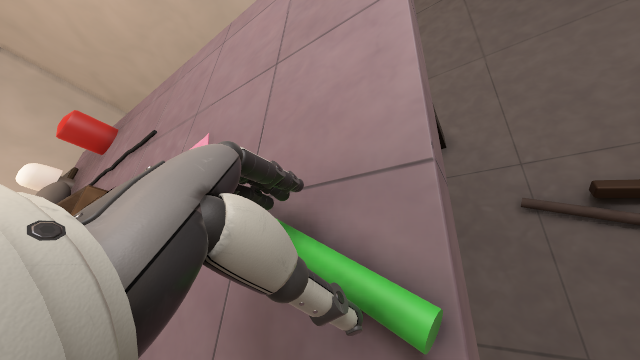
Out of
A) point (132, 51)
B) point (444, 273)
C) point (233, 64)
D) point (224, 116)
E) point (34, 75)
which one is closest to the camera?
point (444, 273)

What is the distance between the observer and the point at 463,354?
113 millimetres

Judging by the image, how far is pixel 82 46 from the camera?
70.54 inches

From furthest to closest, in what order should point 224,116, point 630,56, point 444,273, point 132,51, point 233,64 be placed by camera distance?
point 132,51
point 630,56
point 233,64
point 224,116
point 444,273

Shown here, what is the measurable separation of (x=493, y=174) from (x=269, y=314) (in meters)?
0.85

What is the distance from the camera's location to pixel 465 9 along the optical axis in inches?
43.87

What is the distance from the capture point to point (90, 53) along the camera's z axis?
184.2 cm

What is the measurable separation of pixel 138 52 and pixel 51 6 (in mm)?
475

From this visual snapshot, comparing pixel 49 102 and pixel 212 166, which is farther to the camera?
pixel 49 102

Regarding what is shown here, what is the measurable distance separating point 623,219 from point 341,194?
79.8cm

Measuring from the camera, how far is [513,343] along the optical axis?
0.60 m

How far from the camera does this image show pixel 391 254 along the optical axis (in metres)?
0.15

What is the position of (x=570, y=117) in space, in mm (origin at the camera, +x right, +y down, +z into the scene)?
(758, -189, 720)

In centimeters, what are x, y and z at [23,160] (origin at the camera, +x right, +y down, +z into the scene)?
(-227.7, -15.0, 182.9)

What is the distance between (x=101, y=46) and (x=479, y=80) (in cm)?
248.8

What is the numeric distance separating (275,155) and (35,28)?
2.64 metres

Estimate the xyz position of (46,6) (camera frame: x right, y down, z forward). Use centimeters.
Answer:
(-177.3, -112.5, 154.4)

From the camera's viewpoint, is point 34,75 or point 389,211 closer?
point 389,211

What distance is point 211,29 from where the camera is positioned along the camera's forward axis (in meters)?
1.61

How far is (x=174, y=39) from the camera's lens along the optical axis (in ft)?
5.54

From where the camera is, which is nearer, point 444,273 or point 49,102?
point 444,273

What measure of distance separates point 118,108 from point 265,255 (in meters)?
3.17

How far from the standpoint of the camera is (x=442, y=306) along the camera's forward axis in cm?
12.5
